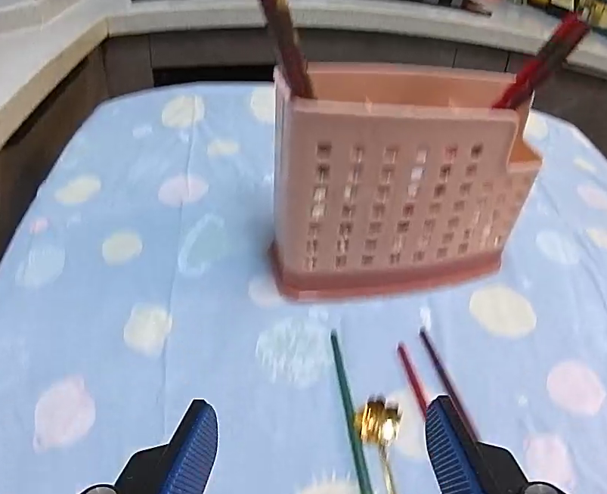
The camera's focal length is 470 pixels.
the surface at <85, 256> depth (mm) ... 342
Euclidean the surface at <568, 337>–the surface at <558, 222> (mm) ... 155
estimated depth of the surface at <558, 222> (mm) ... 420
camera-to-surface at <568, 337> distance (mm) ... 311
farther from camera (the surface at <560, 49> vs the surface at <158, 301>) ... surface at <158, 301>
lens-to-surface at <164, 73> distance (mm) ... 842
